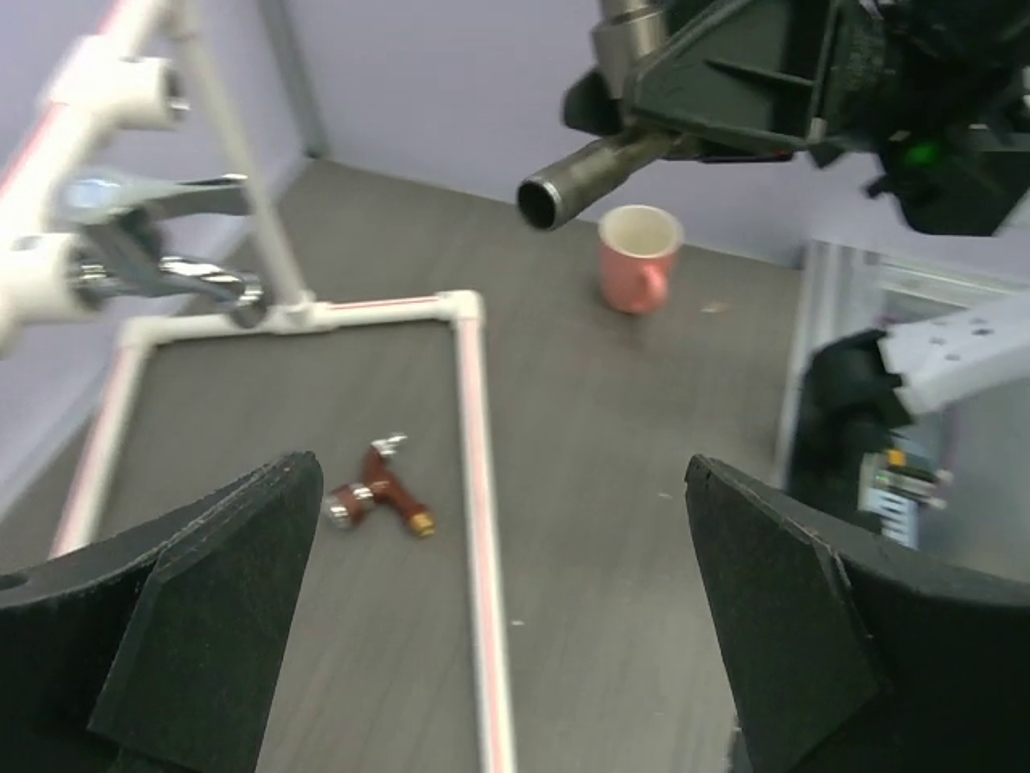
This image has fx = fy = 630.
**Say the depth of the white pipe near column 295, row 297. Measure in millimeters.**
686 mm

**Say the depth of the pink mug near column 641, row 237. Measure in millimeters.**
719 mm

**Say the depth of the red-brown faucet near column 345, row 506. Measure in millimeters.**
575 mm

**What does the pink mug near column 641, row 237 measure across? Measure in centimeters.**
8.0 cm

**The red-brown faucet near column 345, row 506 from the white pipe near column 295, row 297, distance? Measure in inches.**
9.8 in

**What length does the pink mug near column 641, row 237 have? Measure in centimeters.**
11.8 cm

